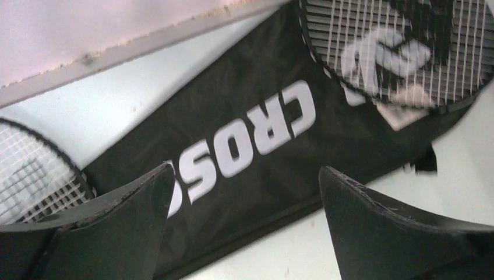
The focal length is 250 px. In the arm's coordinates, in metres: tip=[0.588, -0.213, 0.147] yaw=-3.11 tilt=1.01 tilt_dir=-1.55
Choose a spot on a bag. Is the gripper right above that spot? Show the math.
Bag: pixel (260, 122)
Where the gripper would land: (243, 171)
Offset right in the picture ≈ 0.019 m
Offset up in the picture ≈ 0.053 m
Picture right, in the arm's axes = (cos(yaw), sin(yaw)) = (cos(-3.11), sin(-3.11)) = (-1.000, -0.032)
Picture up, in the arm's axes = (-sin(yaw), cos(yaw)) = (0.032, -1.000)
Move = offset right · picture right + offset up · picture up = 0.019 · (-1.000, -0.032) + 0.053 · (0.032, -1.000) = (-0.017, -0.054) m
Goal = tip + move = (0.588, -0.213) + (-0.017, -0.054) = (0.571, -0.267) m
Distance to move = √((-0.017)² + (-0.054)²) = 0.057 m
Lined up (within 0.02 m)? 0.057 ≥ 0.02, so no
